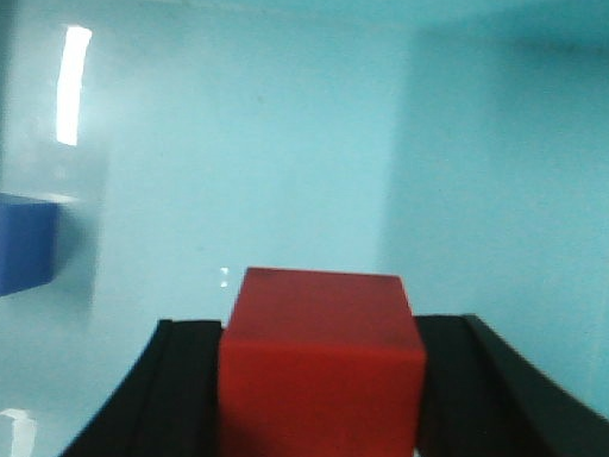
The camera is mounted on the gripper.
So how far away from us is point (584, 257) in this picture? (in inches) 8.9 inches
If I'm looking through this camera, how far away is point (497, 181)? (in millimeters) 226 millimeters
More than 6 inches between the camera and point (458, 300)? yes
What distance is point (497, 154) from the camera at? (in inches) 8.9 inches
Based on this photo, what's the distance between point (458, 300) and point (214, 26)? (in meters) 0.145 meters
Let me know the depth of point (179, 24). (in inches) 9.1 inches
